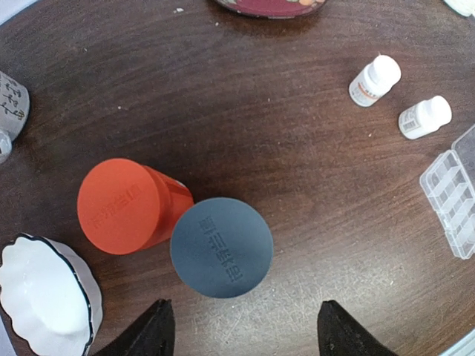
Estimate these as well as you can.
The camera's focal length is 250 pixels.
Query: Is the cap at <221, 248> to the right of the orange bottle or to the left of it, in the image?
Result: right
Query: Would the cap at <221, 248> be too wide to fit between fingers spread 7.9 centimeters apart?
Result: no
